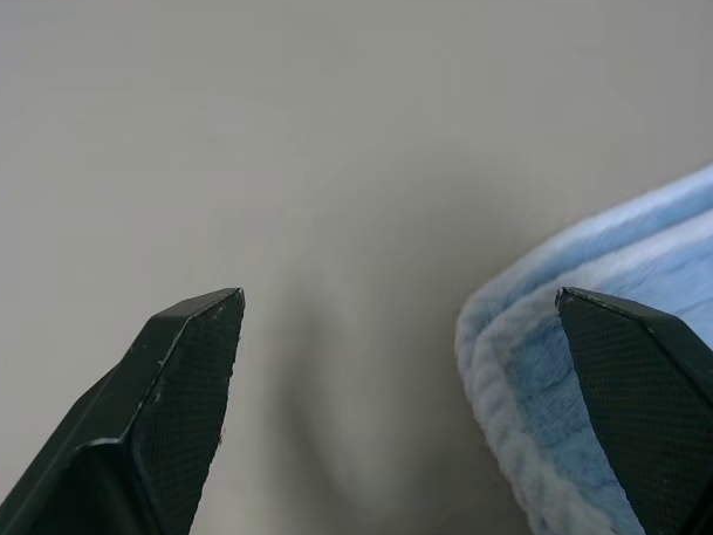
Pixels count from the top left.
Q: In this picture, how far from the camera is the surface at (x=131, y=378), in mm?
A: 62mm
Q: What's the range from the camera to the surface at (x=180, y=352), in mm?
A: 69mm
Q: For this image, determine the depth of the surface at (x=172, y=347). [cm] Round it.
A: 7cm
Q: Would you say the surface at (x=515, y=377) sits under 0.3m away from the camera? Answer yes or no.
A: yes
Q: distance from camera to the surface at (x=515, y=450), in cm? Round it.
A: 10cm
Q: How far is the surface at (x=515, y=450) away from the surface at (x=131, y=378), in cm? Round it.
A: 8cm
